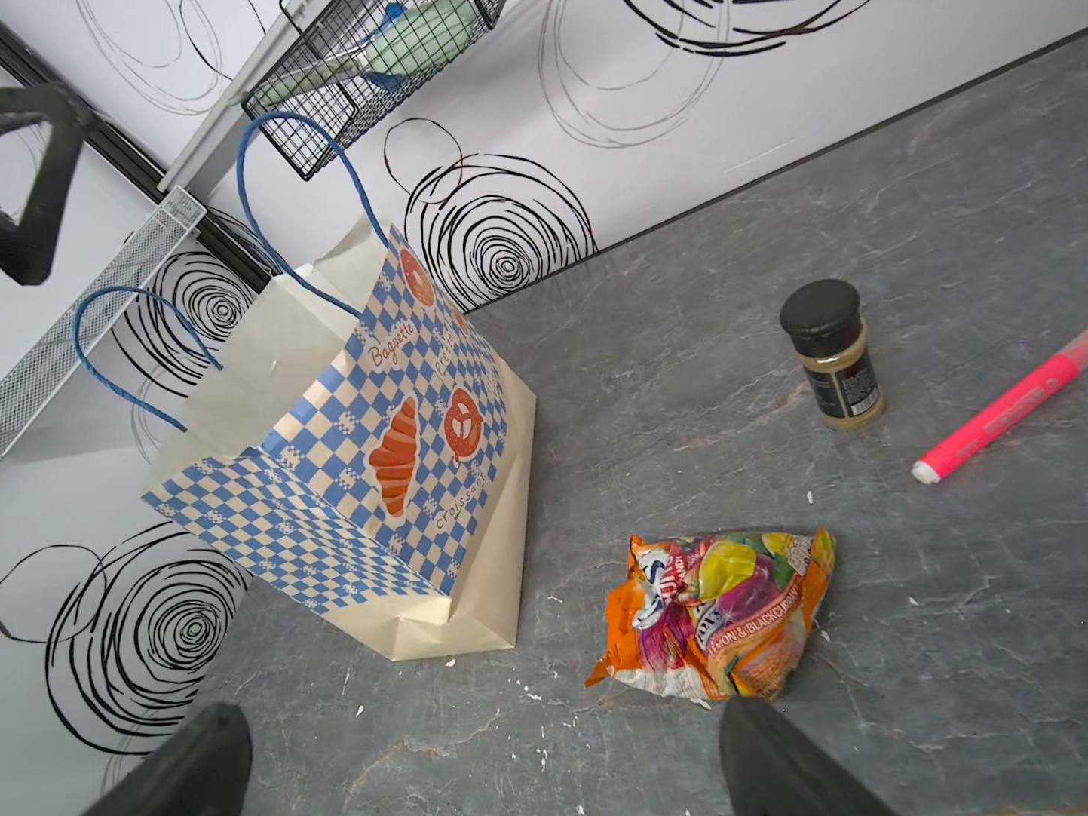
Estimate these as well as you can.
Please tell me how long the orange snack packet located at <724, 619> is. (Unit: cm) 12.7 cm
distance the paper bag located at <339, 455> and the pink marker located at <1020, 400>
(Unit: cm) 40.3 cm
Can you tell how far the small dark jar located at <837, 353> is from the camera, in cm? 30.8 cm
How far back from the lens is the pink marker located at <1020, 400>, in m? 0.295 m
